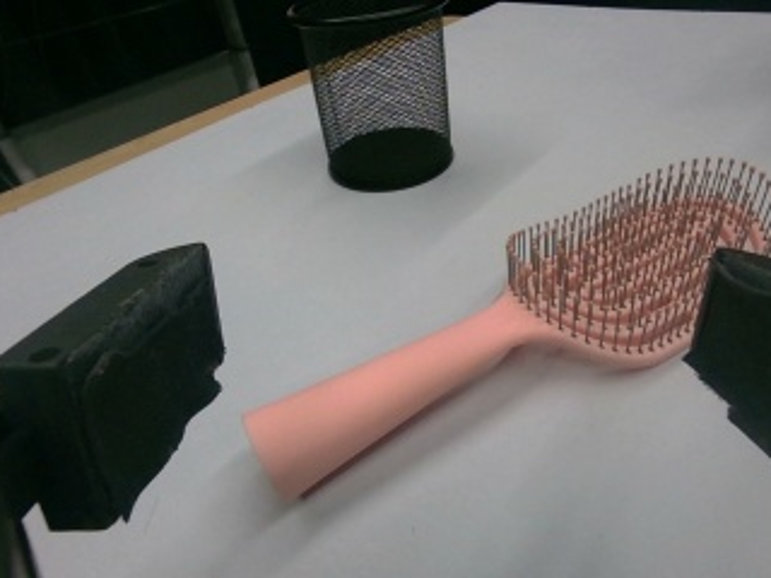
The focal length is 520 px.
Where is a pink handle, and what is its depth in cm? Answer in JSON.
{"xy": [314, 427], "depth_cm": 15.6}
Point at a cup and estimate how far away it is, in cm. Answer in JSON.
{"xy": [369, 39], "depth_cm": 26.9}
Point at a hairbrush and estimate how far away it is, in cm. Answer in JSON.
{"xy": [601, 297], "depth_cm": 20.0}
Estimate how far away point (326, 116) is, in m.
0.305
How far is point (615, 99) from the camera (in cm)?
39.3
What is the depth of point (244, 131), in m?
0.425
